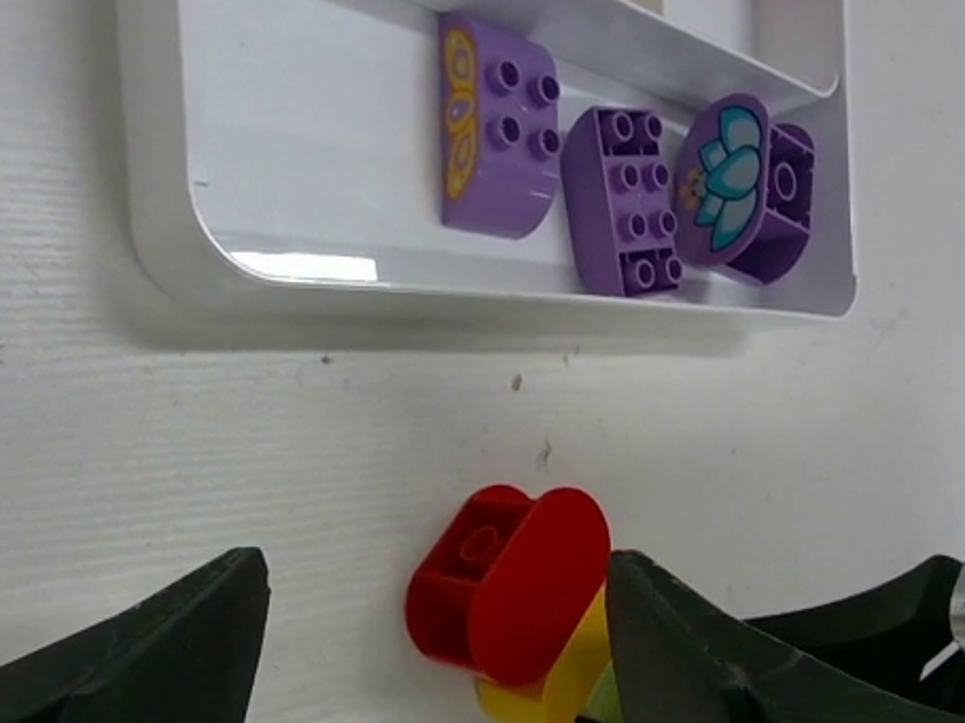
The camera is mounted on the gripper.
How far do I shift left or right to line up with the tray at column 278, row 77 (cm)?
left 4.7 centimeters
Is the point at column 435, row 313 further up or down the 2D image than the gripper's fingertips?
up
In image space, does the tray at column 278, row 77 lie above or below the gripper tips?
above
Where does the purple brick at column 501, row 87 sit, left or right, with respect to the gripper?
right
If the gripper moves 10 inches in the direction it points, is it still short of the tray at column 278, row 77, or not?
no
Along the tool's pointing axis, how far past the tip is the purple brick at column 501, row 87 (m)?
0.154 meters
